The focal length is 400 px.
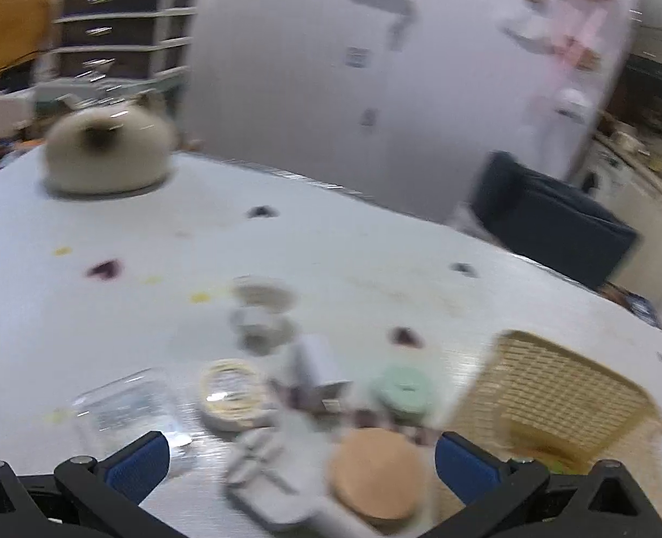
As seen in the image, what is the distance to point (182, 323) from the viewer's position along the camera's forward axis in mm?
318

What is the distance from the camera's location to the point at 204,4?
933 millimetres

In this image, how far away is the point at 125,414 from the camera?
240mm

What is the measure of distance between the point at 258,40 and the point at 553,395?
3.599 feet

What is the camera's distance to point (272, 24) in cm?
96.3

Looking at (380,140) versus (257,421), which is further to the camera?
(380,140)

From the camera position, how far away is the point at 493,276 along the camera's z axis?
51.1cm

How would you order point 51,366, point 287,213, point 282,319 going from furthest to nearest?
point 287,213 > point 282,319 > point 51,366

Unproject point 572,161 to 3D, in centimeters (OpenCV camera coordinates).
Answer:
(72.2, -35.6, 103.3)

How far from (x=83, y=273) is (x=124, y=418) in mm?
168

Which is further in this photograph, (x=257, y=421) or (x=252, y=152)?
(x=252, y=152)

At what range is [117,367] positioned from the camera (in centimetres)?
26.8

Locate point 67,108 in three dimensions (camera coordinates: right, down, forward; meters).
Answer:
(-0.310, -0.214, 0.389)

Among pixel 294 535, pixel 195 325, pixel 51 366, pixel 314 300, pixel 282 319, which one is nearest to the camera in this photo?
pixel 294 535

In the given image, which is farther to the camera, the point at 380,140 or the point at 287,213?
the point at 380,140

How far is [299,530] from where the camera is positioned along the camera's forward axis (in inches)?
8.29

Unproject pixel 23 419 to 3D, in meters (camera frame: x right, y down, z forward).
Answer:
(-0.218, 0.096, 0.209)

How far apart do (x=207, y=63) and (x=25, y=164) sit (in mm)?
728

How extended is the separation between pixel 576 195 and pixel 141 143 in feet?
2.437

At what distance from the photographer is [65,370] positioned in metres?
0.250

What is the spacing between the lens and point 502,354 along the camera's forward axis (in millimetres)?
275

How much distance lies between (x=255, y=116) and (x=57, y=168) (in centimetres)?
80.4

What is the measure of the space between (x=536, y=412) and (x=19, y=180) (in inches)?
26.56
